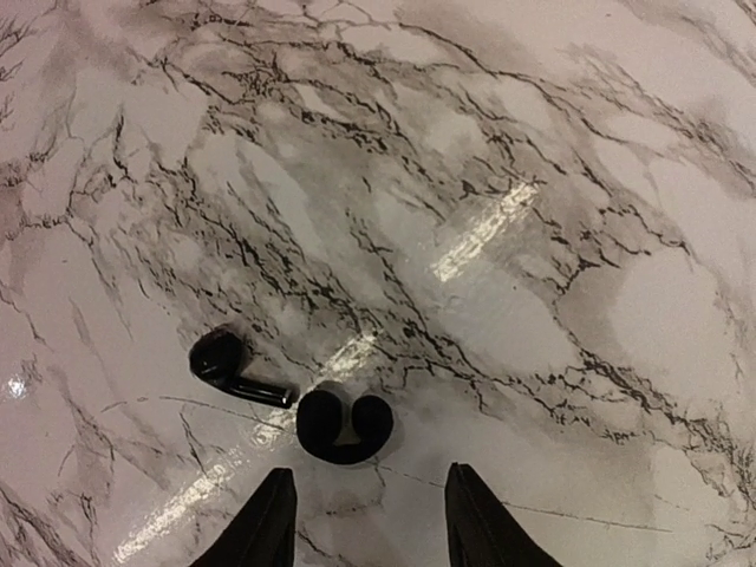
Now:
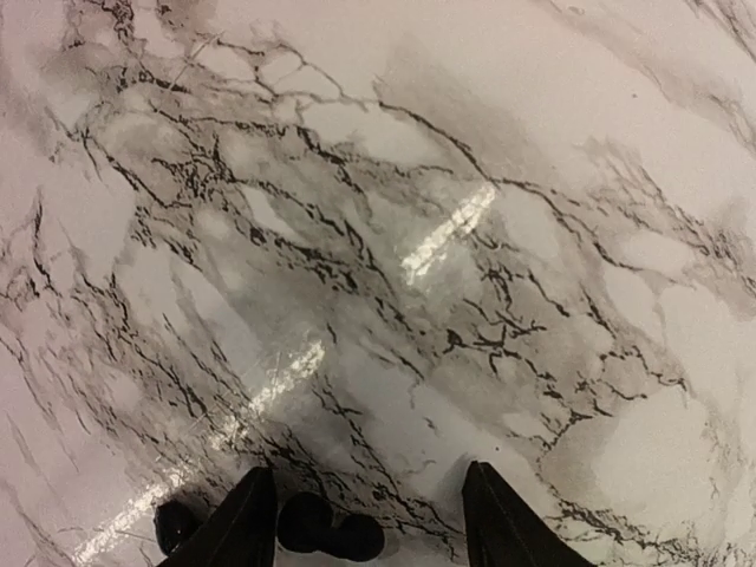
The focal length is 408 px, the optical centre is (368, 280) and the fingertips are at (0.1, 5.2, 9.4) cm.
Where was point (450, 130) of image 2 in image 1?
[455, 39]
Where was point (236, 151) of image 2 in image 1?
[290, 61]
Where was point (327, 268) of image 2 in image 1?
[363, 136]
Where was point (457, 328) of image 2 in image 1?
[470, 180]
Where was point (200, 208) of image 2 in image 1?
[261, 102]
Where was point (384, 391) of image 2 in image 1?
[411, 231]
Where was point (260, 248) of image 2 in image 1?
[309, 125]
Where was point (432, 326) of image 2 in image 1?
[450, 178]
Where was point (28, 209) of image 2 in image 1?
[110, 122]
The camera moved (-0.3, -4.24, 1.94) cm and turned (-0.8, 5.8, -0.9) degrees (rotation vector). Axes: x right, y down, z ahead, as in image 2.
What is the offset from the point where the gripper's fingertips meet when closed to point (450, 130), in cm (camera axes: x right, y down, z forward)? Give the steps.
Match in image 1: (455, 39)
Lens distortion: too large to triangulate
Depth by eye ≈ 9.8 cm
Right of the camera ≈ 2.1 cm
Down from the camera ≈ -3.9 cm
From the fingertips = (right, down, depth) - fingertips = (2.1, -3.9, 9.8) - (0.1, 5.2, 9.4) = (2.0, -9.1, 0.4) cm
Would the fingertips close on that exact spot? no
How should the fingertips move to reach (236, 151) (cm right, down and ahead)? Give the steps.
Match in image 1: (290, 61)
Lens distortion: too large to triangulate
Depth by eye ≈ 9.8 cm
Right of the camera ≈ -3.4 cm
Down from the camera ≈ -3.3 cm
From the fingertips = (right, down, depth) - fingertips = (-3.4, -3.3, 9.8) - (0.1, 5.2, 9.4) = (-3.5, -8.5, 0.4) cm
Would the fingertips close on that exact spot? no
